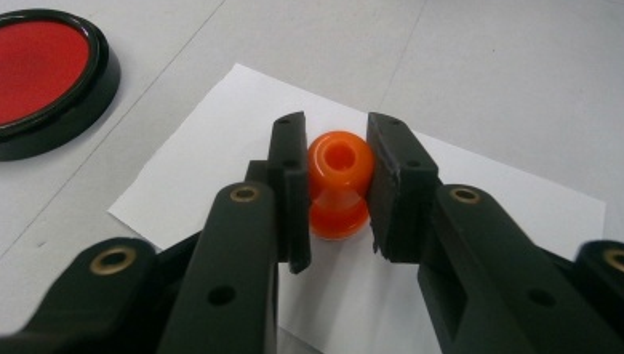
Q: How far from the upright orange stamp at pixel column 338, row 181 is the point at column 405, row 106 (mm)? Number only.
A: 60
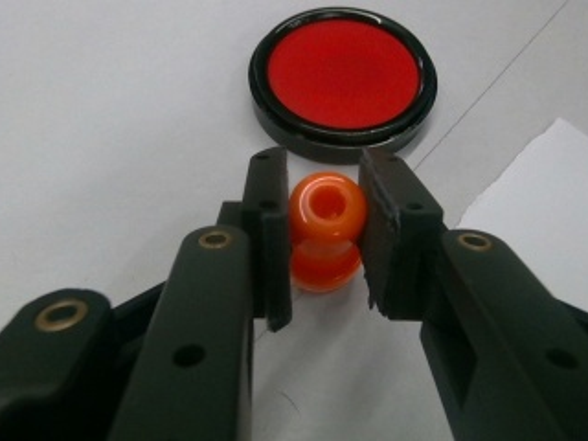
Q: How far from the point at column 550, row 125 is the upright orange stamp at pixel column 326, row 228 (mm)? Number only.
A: 109
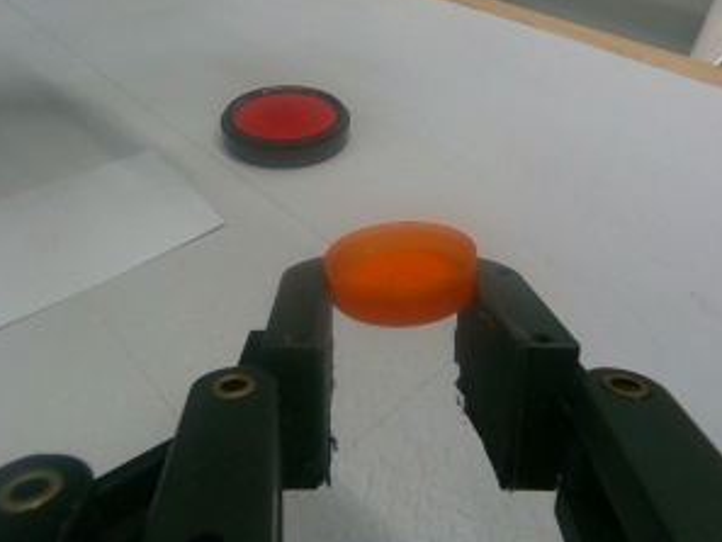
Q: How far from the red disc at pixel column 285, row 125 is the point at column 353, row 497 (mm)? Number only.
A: 192
